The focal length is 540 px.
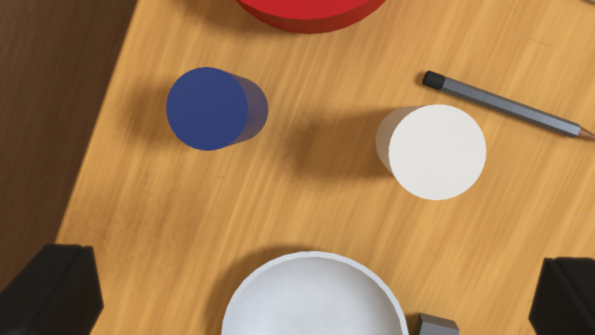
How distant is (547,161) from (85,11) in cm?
103.9

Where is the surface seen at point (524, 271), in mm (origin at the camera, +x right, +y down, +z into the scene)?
(127, 58, 299)

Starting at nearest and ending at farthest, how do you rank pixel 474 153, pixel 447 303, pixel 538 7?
1. pixel 474 153
2. pixel 538 7
3. pixel 447 303

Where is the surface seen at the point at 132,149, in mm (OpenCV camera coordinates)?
(-95, -10, 308)

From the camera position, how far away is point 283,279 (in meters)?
0.301

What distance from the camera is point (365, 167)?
29.9cm

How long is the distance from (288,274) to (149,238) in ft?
0.279

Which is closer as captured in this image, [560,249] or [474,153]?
[474,153]

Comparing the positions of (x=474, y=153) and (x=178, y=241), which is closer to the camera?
(x=474, y=153)

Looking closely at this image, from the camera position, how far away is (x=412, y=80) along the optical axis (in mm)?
292

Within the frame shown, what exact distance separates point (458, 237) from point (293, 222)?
9.3cm

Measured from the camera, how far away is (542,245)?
29.6cm

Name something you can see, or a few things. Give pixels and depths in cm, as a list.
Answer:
- cylinder [431, 150]: 21.7 cm
- pencil [506, 106]: 28.3 cm
- bowl [313, 300]: 30.5 cm

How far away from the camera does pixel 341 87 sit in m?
0.296

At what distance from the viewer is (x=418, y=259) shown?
0.992 ft

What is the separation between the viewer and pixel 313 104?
0.298 m

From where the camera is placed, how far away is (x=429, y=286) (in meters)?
0.304

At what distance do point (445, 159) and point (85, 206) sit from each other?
21.0 cm
